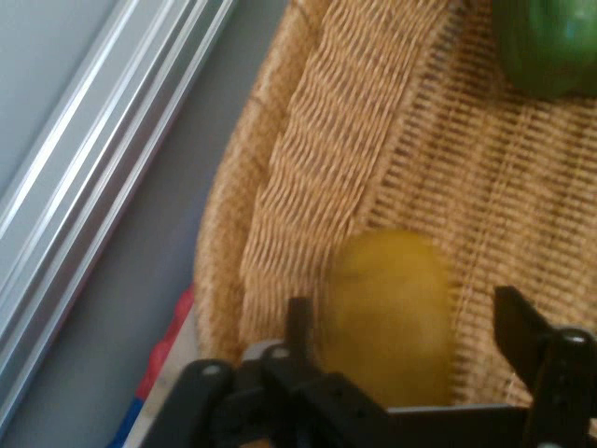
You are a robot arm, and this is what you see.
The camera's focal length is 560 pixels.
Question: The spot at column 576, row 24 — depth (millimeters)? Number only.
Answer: 219

